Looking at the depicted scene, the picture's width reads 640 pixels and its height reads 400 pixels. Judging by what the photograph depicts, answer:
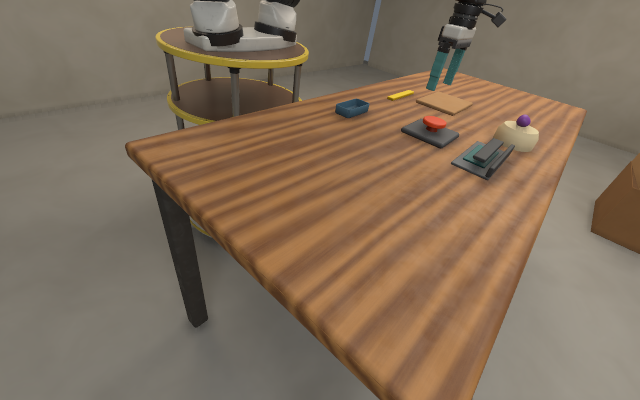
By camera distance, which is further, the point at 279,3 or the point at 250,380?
the point at 279,3

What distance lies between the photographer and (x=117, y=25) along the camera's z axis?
2408mm

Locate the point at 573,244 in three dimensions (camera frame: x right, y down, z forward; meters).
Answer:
(1.633, 0.287, 1.885)

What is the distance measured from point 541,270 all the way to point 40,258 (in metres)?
2.52

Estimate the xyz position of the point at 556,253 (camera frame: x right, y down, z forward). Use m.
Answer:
(1.448, 0.328, 1.792)

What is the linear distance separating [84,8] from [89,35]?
18.2 cm

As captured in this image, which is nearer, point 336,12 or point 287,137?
point 287,137

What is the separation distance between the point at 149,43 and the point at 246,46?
2.23 metres

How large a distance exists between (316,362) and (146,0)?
304.1 cm

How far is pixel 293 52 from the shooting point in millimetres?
1147

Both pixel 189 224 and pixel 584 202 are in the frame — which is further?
pixel 584 202

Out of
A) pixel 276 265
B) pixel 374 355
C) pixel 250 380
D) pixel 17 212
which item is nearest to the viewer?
pixel 374 355

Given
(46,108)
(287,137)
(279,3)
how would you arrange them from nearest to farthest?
(287,137), (279,3), (46,108)

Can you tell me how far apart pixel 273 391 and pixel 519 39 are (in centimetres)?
460.3

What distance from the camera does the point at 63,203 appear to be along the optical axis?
157.8 cm

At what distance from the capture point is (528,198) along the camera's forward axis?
69.2 centimetres

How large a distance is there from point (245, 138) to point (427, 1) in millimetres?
4669

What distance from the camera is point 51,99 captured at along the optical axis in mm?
2329

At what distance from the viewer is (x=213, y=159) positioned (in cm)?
64.5

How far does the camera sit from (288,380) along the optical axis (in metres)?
1.04

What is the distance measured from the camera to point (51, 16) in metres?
2.11

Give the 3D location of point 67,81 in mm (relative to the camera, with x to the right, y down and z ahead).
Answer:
(-2025, -950, 2347)

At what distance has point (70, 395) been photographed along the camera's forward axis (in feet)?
3.04
